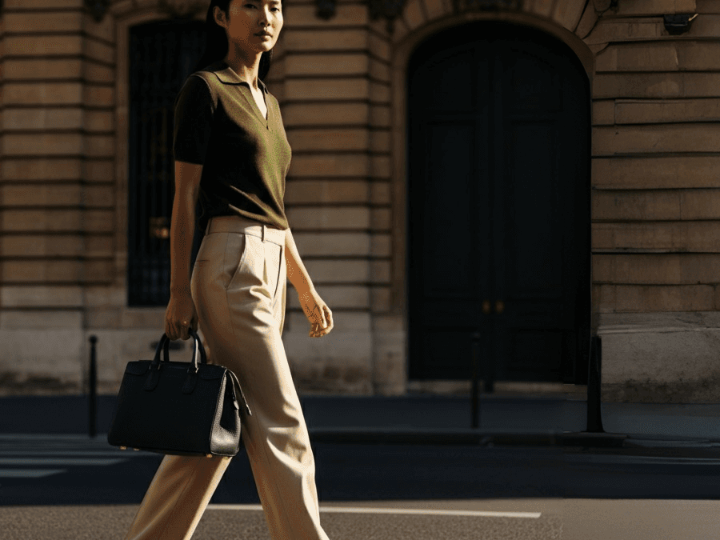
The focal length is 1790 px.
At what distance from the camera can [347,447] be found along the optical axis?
610 inches

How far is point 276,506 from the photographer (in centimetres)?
596

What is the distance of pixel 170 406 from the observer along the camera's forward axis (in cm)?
573

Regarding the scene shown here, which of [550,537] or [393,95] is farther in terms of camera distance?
[393,95]

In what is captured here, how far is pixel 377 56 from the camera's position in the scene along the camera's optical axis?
22176 mm

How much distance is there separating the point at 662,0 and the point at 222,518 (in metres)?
12.9

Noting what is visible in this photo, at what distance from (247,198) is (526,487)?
6.25m

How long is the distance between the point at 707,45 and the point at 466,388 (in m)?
5.15

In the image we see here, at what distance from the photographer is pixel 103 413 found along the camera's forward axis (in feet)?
64.2

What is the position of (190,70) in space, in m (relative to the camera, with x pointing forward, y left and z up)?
(23.24, 2.22, 2.61)

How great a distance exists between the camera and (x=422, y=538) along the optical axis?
9213 millimetres

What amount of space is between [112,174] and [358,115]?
11.1 feet

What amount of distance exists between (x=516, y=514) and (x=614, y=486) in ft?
6.17

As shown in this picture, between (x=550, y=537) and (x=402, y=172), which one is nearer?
(x=550, y=537)

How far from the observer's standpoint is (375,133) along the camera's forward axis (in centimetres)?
2222

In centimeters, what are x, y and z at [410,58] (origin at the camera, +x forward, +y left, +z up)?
(2261, -63, 268)

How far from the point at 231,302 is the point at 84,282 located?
56.9 ft

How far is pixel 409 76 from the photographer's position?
22.7 m

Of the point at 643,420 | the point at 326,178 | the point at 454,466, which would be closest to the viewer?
the point at 454,466

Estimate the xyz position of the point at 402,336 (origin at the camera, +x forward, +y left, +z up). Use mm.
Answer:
(22275, -525, -819)

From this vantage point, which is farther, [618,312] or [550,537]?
[618,312]

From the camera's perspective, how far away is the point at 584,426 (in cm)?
1737

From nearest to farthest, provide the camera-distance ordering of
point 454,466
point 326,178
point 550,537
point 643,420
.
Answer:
point 550,537 → point 454,466 → point 643,420 → point 326,178
